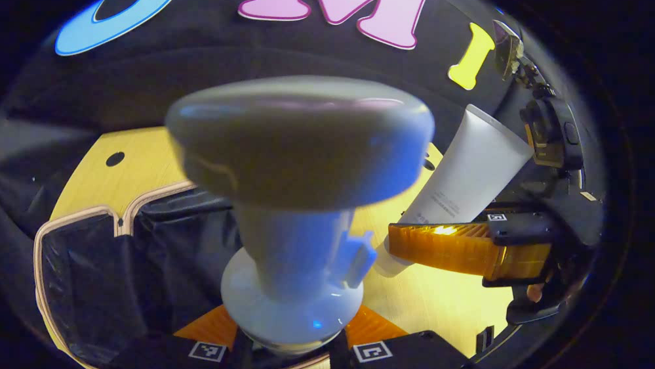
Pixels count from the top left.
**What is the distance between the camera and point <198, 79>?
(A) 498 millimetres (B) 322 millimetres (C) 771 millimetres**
B

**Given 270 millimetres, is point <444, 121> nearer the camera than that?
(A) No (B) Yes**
A

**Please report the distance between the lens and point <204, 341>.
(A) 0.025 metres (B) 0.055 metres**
B

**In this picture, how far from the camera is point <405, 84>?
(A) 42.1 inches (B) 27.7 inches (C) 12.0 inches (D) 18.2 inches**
D

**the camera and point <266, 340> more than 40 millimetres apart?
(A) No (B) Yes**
B

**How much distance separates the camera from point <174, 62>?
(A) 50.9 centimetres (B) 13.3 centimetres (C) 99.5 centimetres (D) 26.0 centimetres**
D

